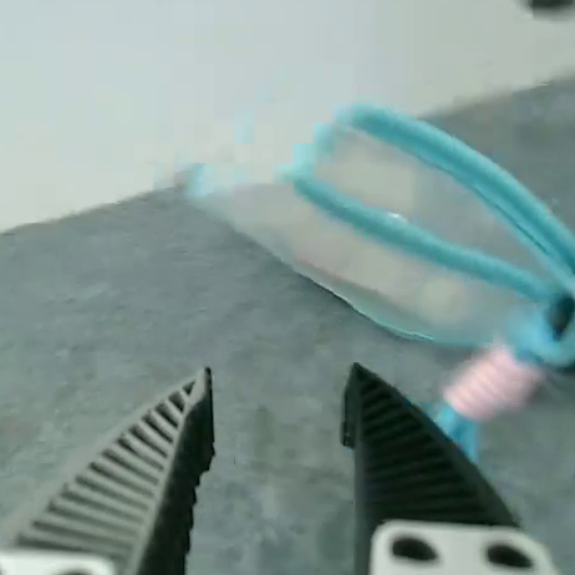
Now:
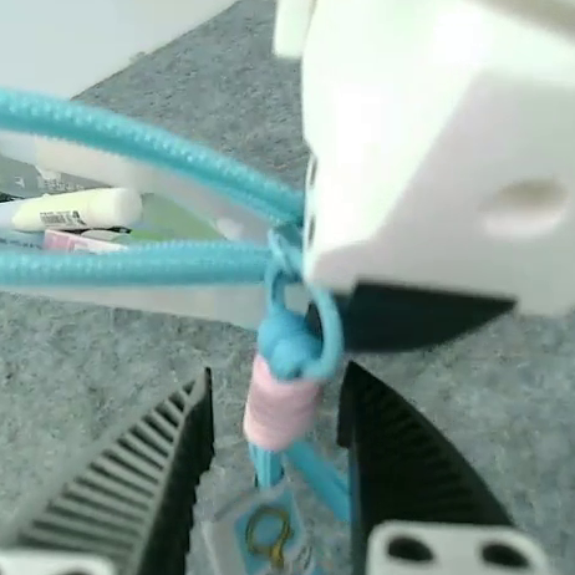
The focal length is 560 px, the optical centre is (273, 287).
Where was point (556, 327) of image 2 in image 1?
out of view
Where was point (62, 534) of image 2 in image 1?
on the gripper
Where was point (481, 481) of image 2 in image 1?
on the gripper
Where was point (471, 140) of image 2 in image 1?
out of view
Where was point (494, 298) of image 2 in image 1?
on the gripper
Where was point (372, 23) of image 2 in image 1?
out of view
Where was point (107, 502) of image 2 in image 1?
on the gripper
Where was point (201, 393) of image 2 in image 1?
on the gripper
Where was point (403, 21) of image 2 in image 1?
out of view
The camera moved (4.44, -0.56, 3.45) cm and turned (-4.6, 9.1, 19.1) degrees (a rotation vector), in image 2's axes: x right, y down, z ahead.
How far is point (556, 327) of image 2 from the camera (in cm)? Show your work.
Same point in image 1: out of view, so can't triangulate
Depth by eye ≈ 20.4 cm
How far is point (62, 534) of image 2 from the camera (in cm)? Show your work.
Same point in image 1: it moves with the camera, so can't triangulate
Depth by eye ≈ 7.8 cm
